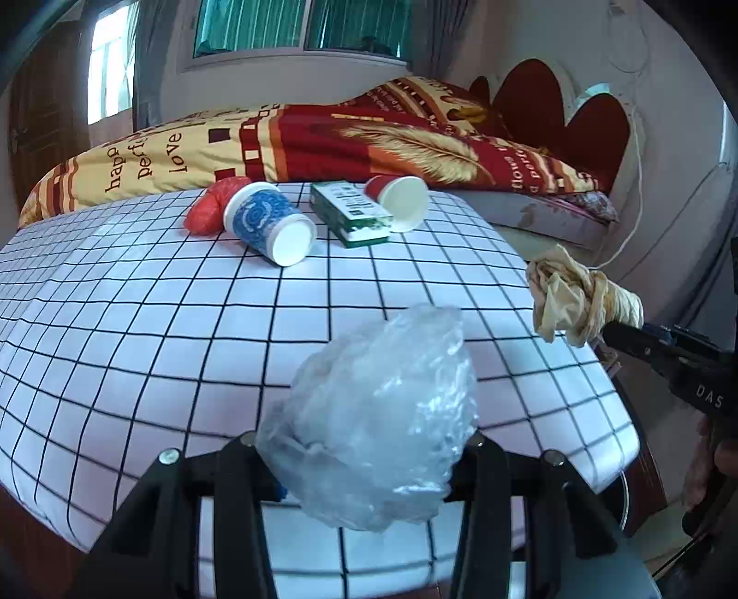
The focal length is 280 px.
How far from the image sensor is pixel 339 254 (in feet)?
0.964

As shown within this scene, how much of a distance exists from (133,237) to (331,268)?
0.298m

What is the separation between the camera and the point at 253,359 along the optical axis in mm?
185

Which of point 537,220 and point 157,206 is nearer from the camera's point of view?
point 157,206

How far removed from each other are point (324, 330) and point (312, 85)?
1.926 meters

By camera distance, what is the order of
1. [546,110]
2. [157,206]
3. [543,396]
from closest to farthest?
[543,396]
[157,206]
[546,110]

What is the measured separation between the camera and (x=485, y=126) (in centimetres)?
104.7

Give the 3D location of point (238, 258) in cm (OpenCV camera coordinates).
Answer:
(-12.9, -5.9, 27.3)

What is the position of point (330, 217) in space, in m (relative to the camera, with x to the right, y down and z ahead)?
(-0.036, -0.115, 0.320)

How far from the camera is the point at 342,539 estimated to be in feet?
0.352

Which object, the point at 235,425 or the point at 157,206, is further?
the point at 157,206

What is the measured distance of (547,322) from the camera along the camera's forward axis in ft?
0.427

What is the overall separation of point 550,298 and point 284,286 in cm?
20.9

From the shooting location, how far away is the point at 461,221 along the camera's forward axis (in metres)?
0.404

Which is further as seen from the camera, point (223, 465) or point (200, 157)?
point (200, 157)

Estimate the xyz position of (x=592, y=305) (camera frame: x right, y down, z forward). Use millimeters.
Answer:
(140, -6, 127)

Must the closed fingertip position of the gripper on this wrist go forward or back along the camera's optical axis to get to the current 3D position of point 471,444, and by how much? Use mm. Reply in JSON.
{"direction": "back", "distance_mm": 54}

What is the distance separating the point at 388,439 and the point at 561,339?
0.254 m

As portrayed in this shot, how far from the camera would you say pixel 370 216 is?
0.944 ft

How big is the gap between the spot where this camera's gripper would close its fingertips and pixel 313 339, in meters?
0.084

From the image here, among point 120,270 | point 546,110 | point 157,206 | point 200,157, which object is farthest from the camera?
point 546,110

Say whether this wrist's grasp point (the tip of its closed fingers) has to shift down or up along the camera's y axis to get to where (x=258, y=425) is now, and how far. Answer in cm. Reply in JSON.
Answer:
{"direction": "down", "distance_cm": 3.1}

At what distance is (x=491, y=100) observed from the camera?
3.953 feet

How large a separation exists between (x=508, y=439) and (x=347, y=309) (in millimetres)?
158

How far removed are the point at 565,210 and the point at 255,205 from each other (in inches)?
31.80

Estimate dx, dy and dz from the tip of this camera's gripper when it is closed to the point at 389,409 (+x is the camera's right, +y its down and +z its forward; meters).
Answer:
(0.007, -0.011, -0.064)

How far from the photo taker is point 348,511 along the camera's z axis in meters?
0.065
